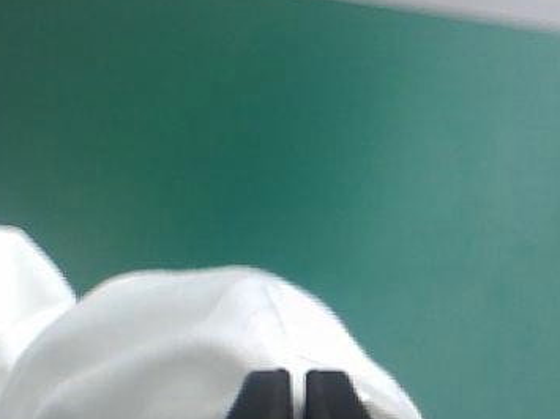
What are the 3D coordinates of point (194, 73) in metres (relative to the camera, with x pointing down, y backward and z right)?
(-0.118, -0.676, -0.074)

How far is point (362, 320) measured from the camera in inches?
19.50

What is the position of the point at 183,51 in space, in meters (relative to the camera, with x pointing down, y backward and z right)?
(-0.141, -0.698, -0.086)

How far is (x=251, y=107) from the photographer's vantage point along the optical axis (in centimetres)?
63.9

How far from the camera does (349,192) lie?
56.9cm

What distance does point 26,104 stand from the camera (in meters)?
0.67

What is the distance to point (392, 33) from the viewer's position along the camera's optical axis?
2.271 ft

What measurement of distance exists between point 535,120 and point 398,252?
16.9 centimetres

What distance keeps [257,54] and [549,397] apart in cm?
38.3

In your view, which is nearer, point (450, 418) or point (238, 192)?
point (450, 418)

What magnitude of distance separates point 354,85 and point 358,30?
0.250ft

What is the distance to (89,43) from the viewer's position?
718 mm

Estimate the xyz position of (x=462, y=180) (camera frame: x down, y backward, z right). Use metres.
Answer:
(-0.021, -0.568, 0.133)

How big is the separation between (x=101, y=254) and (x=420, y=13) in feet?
1.19

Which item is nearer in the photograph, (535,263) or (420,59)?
(535,263)

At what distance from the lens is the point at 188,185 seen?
1.928 ft

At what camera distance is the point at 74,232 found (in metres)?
0.57

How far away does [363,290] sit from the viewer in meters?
0.51

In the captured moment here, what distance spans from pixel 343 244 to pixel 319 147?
0.324 feet

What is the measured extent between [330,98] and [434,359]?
253 millimetres

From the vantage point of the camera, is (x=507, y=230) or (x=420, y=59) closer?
(x=507, y=230)
